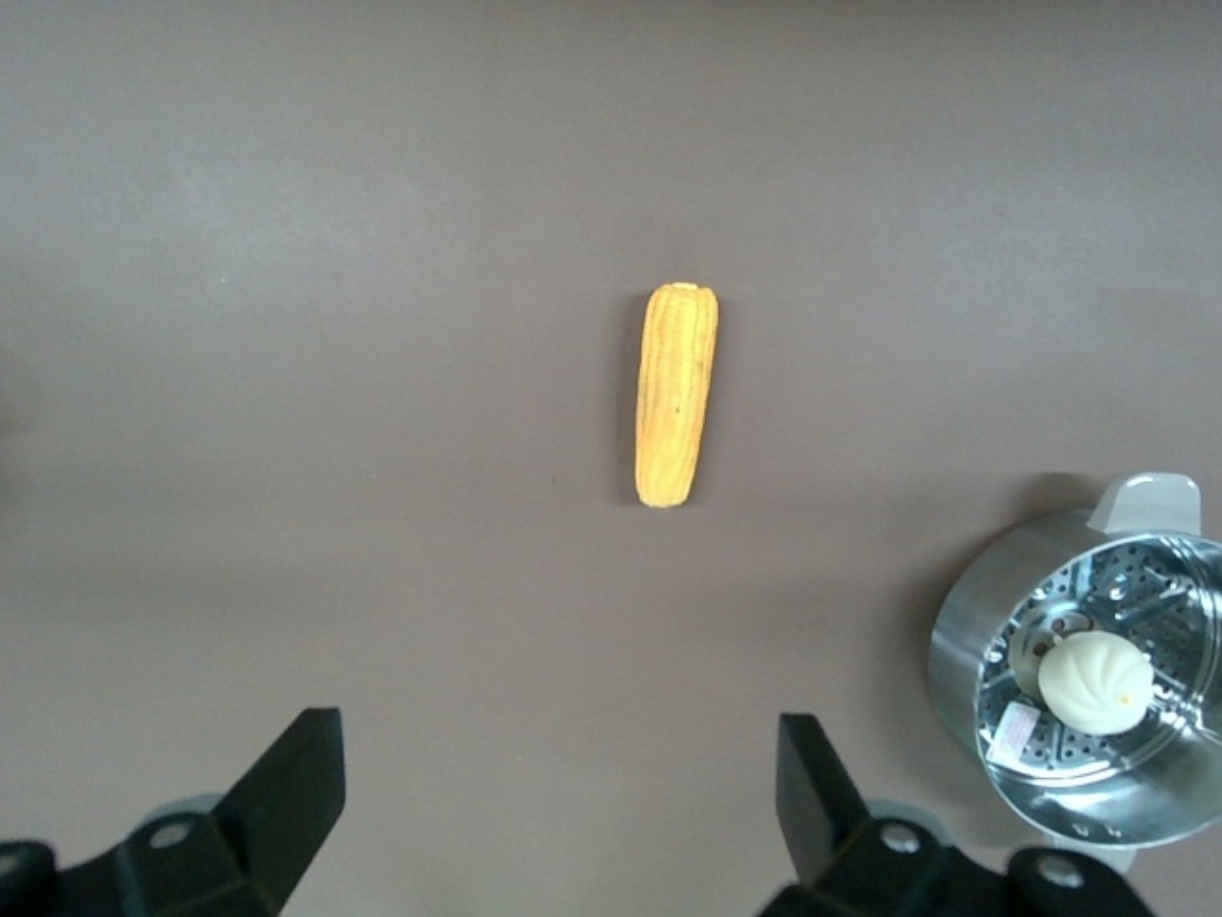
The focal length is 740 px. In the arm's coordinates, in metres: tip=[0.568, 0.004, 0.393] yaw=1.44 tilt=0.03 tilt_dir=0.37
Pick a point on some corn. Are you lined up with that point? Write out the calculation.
Corn: pixel (680, 316)
Where the gripper would land: (587, 463)
Offset right in the image ≈ 0.065 m
Offset up in the image ≈ 0.107 m
Image right, in the arm's axes = (cos(yaw), sin(yaw)) = (cos(1.44), sin(1.44)) = (0.130, 0.991)
Image up, in the arm's axes = (-sin(yaw), cos(yaw)) = (-0.991, 0.130)
Move = offset right · image right + offset up · image up = 0.065 · (0.130, 0.991) + 0.107 · (-0.991, 0.130) = (-0.098, 0.078) m
New position = tip + move = (0.568, 0.004) + (-0.098, 0.078) = (0.470, 0.082) m
Length of the move = √((-0.098)² + 0.078²) = 0.125 m
Lined up (within 0.02 m)? 0.125 ≥ 0.02, so no
